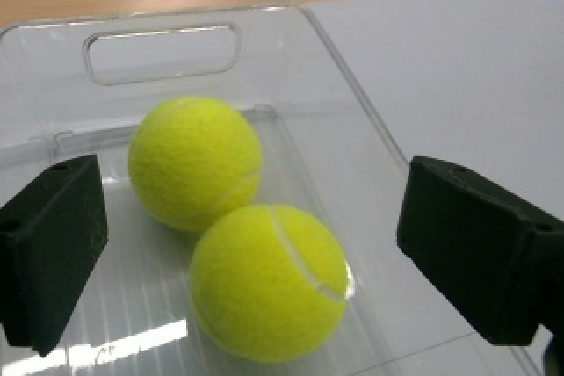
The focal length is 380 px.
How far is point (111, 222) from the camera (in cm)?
20.7
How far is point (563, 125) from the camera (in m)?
0.29
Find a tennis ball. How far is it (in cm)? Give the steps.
Pixel: (267, 267)
Edge pixels: (190, 283), (347, 283)
Span in the image = 347 - 190 = 157 px
Actual span ≈ 6.4 cm
Distance from the camera = focal length * actual span / span in the image = 380 * 6.4 / 157 = 15.5 cm
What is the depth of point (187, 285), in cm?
19.3
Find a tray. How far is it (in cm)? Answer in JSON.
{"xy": [85, 72], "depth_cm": 21.1}
